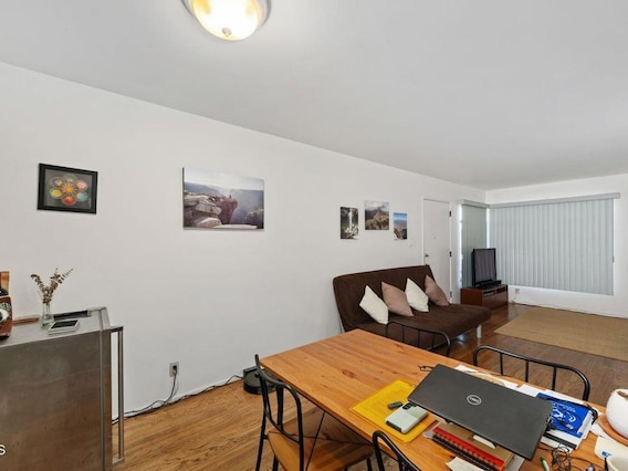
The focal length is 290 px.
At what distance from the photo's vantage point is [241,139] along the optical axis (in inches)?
107

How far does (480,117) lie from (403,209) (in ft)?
6.49

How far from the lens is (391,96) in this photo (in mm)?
2143

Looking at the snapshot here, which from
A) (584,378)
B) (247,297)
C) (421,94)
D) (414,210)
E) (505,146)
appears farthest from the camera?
(414,210)

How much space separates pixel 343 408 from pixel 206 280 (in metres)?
1.75

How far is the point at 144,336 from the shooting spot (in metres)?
2.18

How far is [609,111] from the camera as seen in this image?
2.42 metres

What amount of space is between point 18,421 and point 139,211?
1364 millimetres

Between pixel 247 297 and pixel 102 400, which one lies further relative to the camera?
pixel 247 297

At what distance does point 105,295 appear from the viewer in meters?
2.03

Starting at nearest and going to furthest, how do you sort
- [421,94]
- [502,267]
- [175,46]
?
[175,46]
[421,94]
[502,267]

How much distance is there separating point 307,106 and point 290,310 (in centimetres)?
196

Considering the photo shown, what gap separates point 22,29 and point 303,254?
2.51 metres

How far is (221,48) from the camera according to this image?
62.5 inches

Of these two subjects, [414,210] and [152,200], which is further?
[414,210]

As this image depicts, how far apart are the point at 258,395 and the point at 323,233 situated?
1.74 m

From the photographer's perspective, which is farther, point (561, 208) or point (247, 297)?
point (561, 208)

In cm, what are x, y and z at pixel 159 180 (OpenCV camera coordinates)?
(-121, -43, 227)

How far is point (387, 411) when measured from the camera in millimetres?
1087

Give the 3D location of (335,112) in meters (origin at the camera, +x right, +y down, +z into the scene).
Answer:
(0.18, -1.02, 2.41)

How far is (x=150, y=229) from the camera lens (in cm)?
222

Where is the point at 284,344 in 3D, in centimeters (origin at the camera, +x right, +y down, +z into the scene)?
(-30, 113, 300)

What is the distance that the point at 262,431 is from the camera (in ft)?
4.78
